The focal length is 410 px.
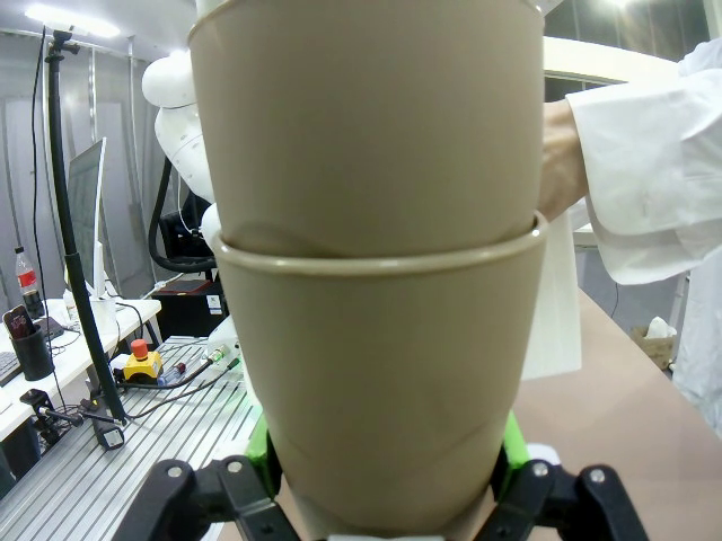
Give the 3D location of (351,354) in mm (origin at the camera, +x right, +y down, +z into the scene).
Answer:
(-2, 12, 69)

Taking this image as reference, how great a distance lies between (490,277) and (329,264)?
27 millimetres

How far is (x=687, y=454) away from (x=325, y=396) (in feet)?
1.710

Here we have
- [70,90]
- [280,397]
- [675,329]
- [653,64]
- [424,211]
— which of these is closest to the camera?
[424,211]

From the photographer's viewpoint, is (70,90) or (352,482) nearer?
(352,482)

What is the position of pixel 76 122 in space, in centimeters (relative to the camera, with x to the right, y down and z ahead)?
(-230.8, -131.1, 250.0)

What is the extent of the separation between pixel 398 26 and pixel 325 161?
0.023m

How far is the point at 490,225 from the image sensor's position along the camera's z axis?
0.065m

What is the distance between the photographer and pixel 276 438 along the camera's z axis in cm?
9.3

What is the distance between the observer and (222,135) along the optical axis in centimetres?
6.4

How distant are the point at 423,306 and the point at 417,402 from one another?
0.021 m

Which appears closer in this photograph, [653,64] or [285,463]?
[285,463]

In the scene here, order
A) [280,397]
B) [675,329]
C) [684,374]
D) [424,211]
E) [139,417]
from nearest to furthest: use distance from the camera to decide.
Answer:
[424,211]
[280,397]
[684,374]
[139,417]
[675,329]

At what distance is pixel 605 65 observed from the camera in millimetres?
4901

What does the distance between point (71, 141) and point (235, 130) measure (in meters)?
3.507

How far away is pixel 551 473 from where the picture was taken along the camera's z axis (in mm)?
88

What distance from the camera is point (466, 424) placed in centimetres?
8.0

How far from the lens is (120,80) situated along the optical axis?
9.659 feet

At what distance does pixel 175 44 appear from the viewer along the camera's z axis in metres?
3.435

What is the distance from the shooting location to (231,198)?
0.069 meters

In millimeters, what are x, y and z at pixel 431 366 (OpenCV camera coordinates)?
(13, 15, 70)

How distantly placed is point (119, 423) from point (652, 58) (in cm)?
766.3

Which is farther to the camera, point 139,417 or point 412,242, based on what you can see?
point 139,417
